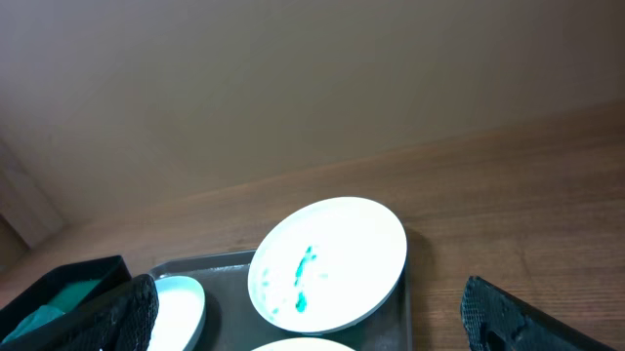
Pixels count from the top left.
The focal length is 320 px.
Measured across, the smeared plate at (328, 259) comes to 17.7 cm.
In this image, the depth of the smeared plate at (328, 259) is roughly 36.8 cm.
